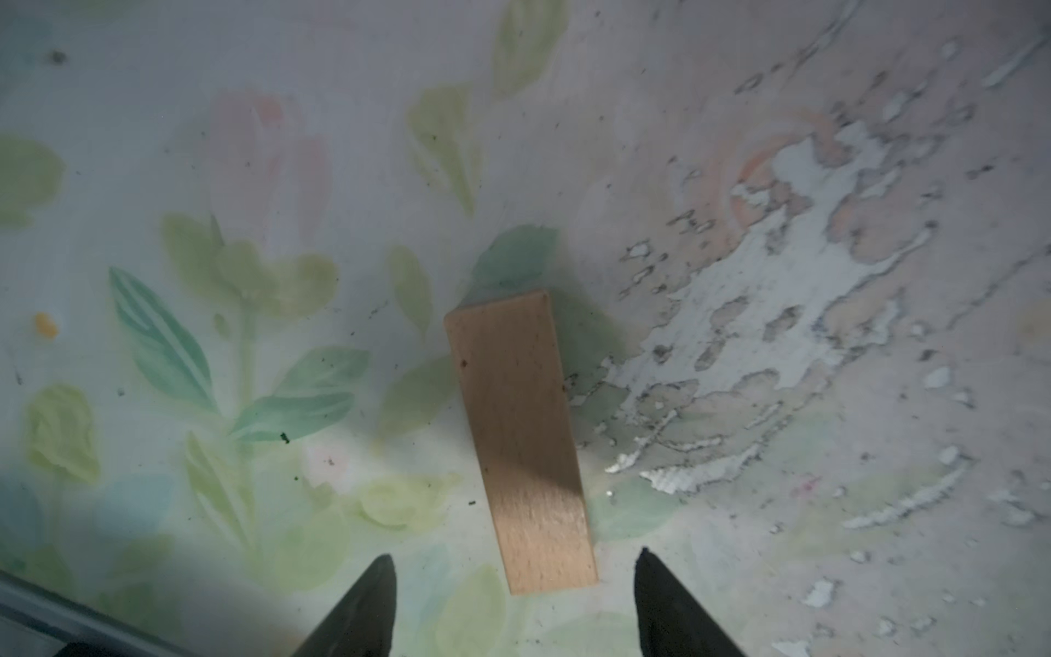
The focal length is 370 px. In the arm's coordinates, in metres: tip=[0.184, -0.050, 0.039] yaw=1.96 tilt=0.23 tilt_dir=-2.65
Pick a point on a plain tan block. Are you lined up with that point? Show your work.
Plain tan block: at (520, 443)
Spot straight below the gripper: (514, 517)
Offset right in the picture ≈ 0.002 m
Offset up in the picture ≈ 0.023 m
Picture right, in the arm's axes = (cos(yaw), sin(yaw)) = (cos(1.96), sin(1.96)) = (-0.379, 0.925)
Picture up, in the arm's axes = (-sin(yaw), cos(yaw)) = (-0.925, -0.379)
Move = offset right × picture right + offset up × picture up = 0.002 × (-0.379, 0.925) + 0.023 × (-0.925, -0.379) = (-0.022, -0.007) m
New position = tip + move = (0.184, -0.050) + (-0.022, -0.007) = (0.162, -0.057) m
Distance to move = √((-0.022)² + (-0.007)²) = 0.023 m
Lined up (within 0.02 m)? 0.023 ≥ 0.02, so no
